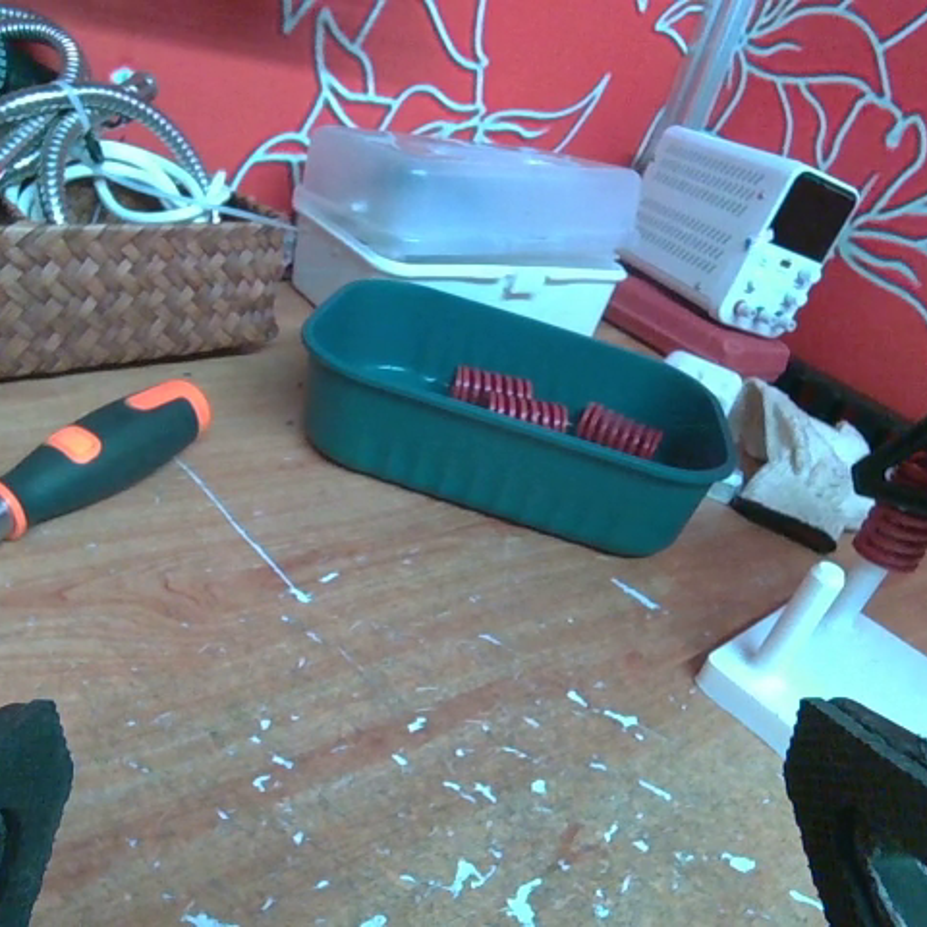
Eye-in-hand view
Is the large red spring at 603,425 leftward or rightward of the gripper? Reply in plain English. Confirmed: right.
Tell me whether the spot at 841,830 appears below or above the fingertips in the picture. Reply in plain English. The spot at 841,830 appears below the fingertips in the picture.
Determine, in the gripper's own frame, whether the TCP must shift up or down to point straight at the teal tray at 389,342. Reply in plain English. Move down.
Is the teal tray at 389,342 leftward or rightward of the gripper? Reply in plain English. Confirmed: left.
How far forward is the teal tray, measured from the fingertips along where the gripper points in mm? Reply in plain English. 434mm from the fingertips.
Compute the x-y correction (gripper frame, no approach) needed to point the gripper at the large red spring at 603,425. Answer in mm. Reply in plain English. Move the gripper 114mm right and 113mm down.
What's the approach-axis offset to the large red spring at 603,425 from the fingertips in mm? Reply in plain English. Still 386mm.
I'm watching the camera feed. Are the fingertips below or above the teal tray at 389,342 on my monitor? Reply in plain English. In the image, the fingertips are below the teal tray at 389,342.
